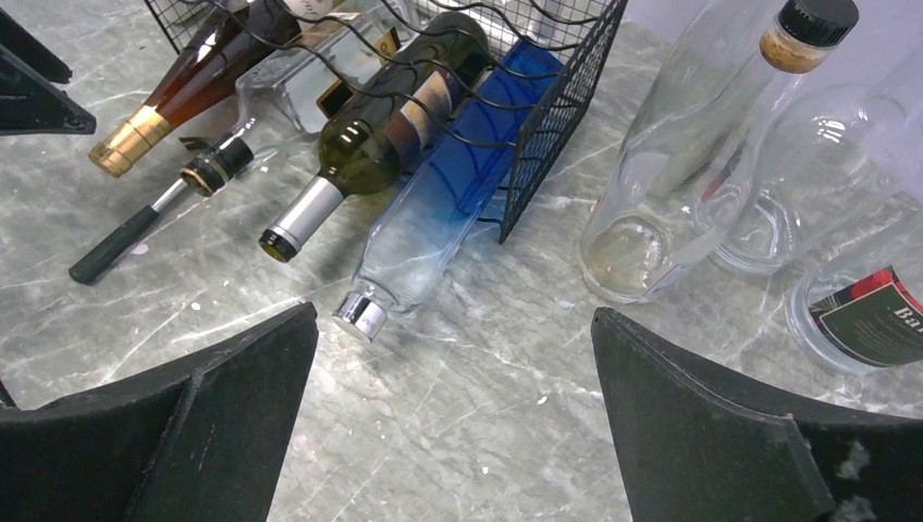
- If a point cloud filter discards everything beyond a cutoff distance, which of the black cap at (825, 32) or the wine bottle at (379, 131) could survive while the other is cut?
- the black cap
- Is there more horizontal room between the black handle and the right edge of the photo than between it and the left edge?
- yes
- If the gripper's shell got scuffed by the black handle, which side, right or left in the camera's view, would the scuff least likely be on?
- right
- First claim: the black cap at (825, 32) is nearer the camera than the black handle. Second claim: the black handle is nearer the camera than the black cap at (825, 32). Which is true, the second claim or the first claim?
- the first claim
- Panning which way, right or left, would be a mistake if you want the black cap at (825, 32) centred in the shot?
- left
